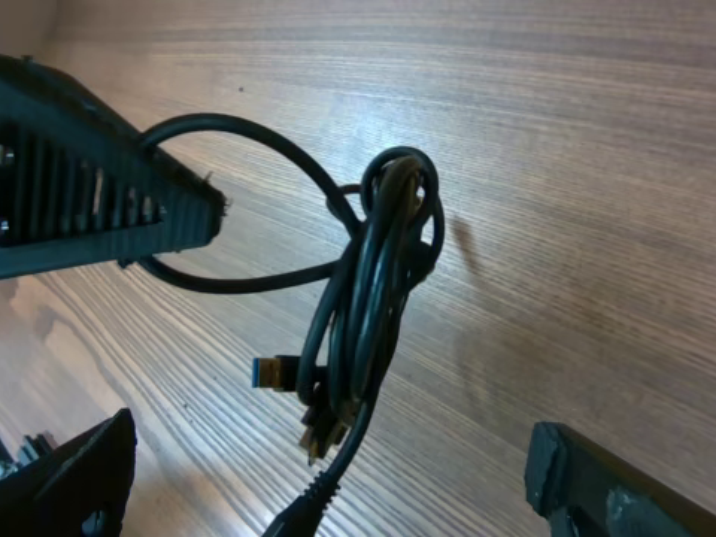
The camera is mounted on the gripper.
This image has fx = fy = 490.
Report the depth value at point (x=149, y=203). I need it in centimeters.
14.3 cm
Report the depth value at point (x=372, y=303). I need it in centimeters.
15.0 cm
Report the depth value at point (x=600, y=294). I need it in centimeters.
27.4 cm
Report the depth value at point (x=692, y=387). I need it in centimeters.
24.6 cm
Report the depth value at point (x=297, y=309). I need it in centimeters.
38.1 cm
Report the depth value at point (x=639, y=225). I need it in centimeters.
27.1 cm
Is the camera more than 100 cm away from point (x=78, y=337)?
no
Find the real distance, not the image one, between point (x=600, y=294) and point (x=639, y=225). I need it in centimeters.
4.3 cm
